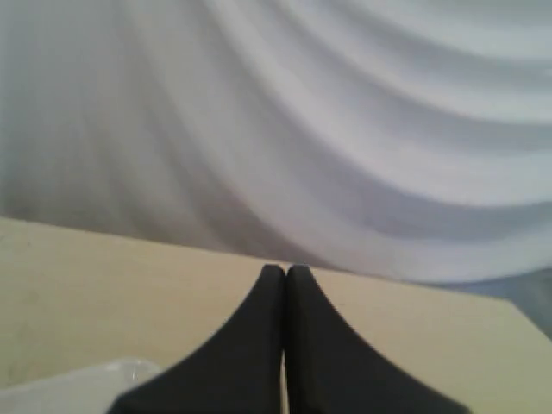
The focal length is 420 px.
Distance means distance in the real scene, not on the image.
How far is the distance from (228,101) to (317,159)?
0.271 meters

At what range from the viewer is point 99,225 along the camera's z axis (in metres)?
1.140

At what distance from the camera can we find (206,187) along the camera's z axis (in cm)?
111.6

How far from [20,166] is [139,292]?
27.67 inches

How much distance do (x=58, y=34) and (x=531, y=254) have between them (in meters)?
1.386

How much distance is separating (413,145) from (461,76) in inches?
7.75

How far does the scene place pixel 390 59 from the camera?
102.2 centimetres

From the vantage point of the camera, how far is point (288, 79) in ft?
3.345

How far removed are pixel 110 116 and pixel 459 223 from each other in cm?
97.7

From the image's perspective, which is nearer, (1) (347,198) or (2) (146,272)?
(2) (146,272)

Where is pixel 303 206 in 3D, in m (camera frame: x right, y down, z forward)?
(0.078, 0.045, 1.163)

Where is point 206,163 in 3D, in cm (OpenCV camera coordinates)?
(-17.5, -6.8, 108.6)

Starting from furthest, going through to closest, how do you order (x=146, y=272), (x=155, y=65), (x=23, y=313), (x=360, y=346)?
(x=155, y=65), (x=146, y=272), (x=23, y=313), (x=360, y=346)

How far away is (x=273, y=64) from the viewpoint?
1.005 meters

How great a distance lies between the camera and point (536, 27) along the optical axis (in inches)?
40.05

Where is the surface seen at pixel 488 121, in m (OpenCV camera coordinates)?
(0.545, -0.176, 1.095)

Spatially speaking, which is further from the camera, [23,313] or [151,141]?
[151,141]

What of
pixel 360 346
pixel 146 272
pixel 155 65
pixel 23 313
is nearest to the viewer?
pixel 360 346

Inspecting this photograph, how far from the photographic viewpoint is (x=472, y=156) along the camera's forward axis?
1.132 m

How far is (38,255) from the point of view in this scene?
0.600 m

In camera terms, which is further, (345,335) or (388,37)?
(388,37)

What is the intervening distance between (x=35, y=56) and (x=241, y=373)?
1.093 m

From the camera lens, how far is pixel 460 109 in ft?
3.541
